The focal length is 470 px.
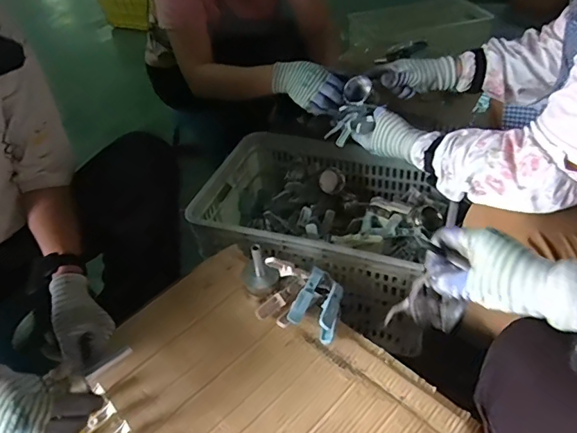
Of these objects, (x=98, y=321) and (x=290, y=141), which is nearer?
(x=98, y=321)

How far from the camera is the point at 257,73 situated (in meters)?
1.082

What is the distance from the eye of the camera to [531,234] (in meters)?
0.640

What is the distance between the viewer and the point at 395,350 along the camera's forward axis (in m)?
1.003

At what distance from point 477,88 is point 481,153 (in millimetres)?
355

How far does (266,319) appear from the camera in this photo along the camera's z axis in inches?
28.91

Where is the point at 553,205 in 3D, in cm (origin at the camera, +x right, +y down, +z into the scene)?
(34.2, -1.5, 60.5)

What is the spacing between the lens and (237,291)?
77.8 cm

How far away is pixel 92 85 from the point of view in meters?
2.228

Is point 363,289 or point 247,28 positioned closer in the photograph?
point 363,289

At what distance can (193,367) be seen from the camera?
69.5 cm

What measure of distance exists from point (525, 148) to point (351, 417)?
1.364 feet

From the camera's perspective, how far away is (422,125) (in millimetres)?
1242

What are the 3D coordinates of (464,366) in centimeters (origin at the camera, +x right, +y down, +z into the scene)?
(34.9, 29.6, 92.6)

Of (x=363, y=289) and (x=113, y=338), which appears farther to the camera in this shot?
(x=363, y=289)

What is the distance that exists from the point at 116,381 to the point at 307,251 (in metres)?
0.396

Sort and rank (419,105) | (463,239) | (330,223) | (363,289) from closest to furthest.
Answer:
1. (463,239)
2. (363,289)
3. (330,223)
4. (419,105)

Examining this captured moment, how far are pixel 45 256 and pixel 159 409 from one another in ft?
1.084

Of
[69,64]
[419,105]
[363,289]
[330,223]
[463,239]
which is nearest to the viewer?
[463,239]

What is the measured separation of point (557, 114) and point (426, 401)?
0.404 metres

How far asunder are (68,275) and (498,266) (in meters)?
0.623

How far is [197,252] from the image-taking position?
102.5cm

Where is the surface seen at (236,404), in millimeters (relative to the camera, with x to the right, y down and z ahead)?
(-72, 259, 646)
